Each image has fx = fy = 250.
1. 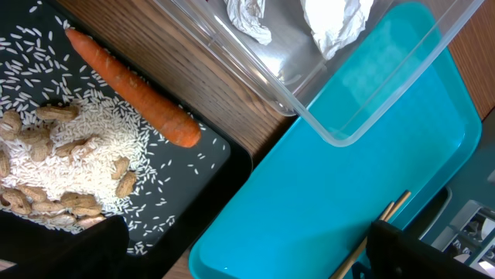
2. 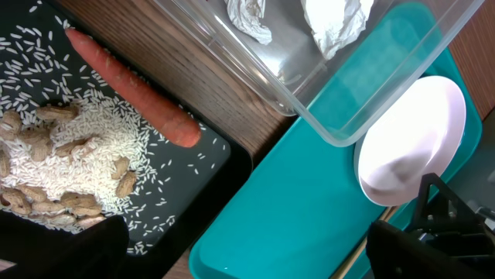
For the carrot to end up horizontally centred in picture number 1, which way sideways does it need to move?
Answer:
Right
